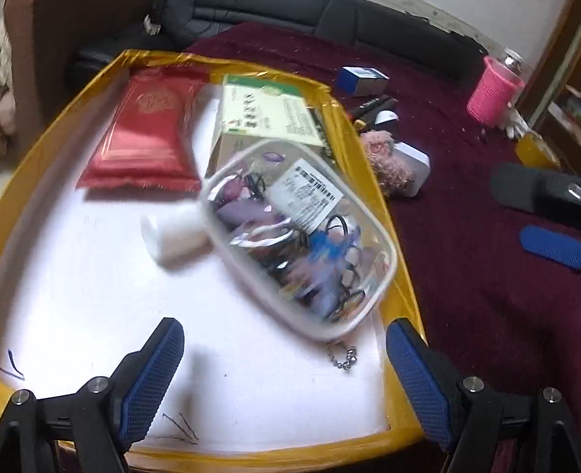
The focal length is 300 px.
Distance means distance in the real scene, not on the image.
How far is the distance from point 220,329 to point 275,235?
5.6cm

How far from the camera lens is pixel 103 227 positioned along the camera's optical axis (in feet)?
0.529

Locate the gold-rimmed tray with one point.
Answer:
(16, 199)

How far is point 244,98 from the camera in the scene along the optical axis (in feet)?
0.705

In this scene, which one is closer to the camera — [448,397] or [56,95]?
[448,397]

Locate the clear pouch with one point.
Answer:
(300, 237)

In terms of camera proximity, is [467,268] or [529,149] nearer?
[467,268]

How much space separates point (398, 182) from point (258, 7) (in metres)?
1.403

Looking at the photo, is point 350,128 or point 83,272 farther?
point 350,128

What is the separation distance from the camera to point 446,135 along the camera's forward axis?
0.408m

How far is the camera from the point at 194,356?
13.4 centimetres

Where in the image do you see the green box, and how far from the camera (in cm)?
[265, 119], 20.3 cm

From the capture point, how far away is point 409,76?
1.881 ft

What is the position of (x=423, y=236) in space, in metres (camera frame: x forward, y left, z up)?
(0.242, -0.114, 0.000)

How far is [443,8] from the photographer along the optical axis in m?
1.194

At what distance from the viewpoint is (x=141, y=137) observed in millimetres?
180

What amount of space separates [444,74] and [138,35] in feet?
5.094

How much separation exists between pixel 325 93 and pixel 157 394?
0.285m

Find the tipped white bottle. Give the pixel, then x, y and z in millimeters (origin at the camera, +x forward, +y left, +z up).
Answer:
(176, 237), at (155, 61, 0)

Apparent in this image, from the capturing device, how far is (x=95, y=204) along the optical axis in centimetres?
16.8

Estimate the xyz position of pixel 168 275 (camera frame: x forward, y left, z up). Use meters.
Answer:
(0.156, 0.067, -0.022)
